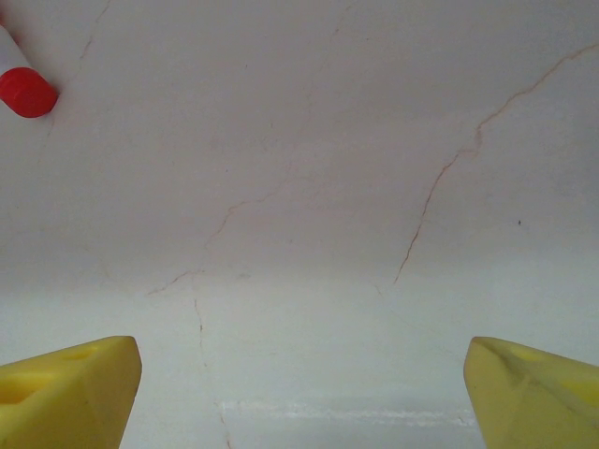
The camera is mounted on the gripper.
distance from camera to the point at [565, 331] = 164 millimetres
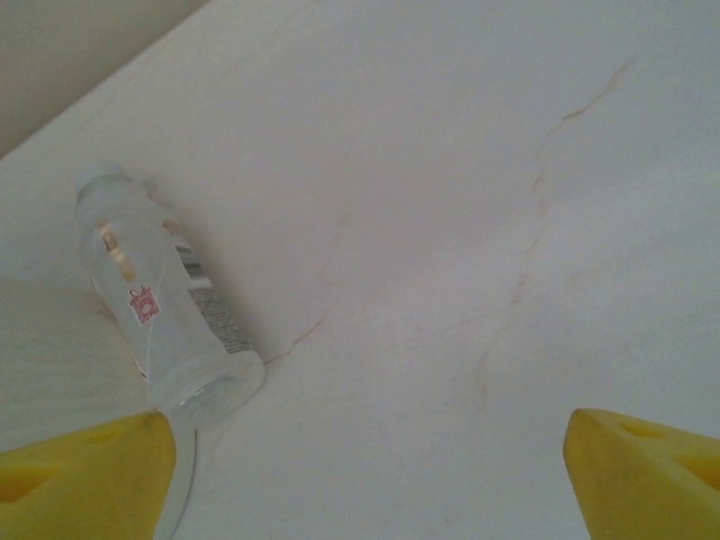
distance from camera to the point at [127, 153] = 370 millimetres
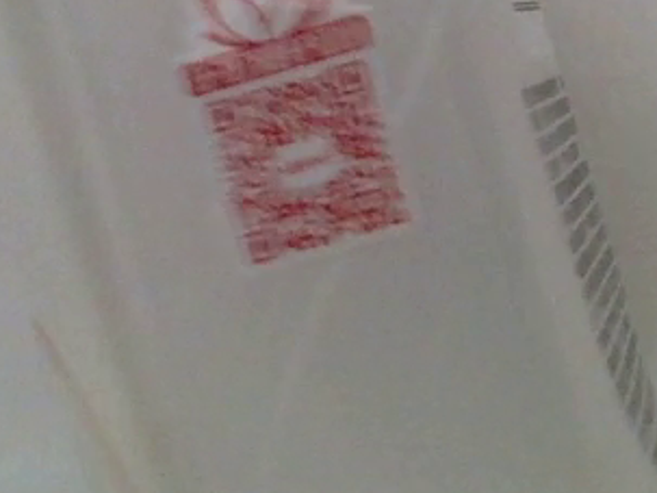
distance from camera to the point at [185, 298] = 127 millimetres
